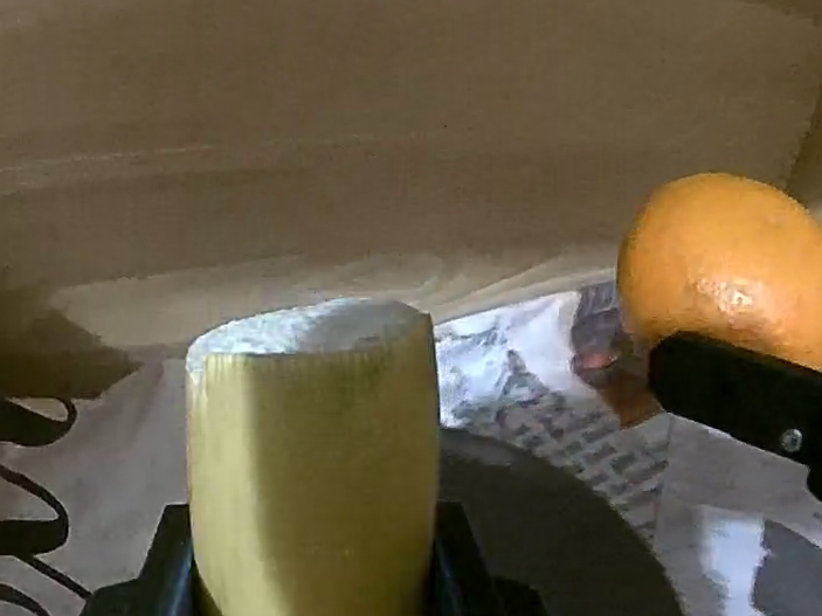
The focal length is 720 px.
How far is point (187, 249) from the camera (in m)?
0.289
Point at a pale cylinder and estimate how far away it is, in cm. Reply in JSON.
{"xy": [312, 413], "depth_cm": 9.0}
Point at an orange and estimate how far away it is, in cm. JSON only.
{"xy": [722, 255], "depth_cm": 13.7}
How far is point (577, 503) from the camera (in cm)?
26.9
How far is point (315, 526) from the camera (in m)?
0.092
